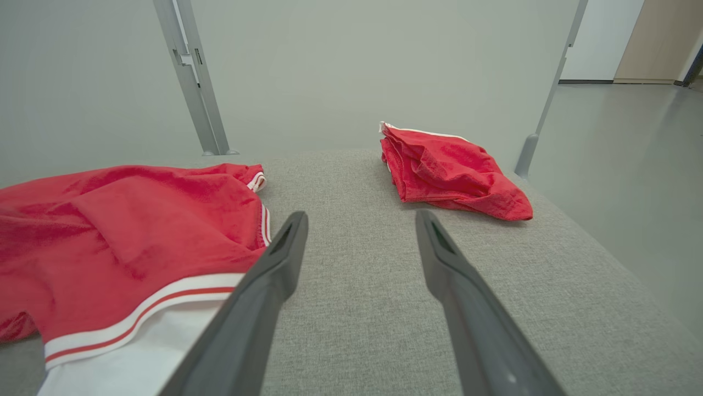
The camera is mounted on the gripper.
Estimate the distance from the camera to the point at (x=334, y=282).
The point at (x=334, y=282) appears at a camera distance of 9.0 in.

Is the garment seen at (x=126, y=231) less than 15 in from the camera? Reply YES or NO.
YES.

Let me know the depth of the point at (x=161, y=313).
The point at (x=161, y=313) sits 6.9 in from the camera.

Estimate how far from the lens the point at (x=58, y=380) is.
Relative to the camera, the point at (x=58, y=380) sits at a depth of 6.1 in.

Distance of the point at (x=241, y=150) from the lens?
The distance from the camera to the point at (x=241, y=150) is 30.9 in.

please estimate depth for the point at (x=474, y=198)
The picture puts the point at (x=474, y=198) at a depth of 11.6 in.

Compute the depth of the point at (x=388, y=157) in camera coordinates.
The z-distance from the camera to the point at (x=388, y=157) is 13.3 in.

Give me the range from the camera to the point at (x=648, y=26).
Relative to the camera, the point at (x=648, y=26) sits at a depth of 105.4 in.

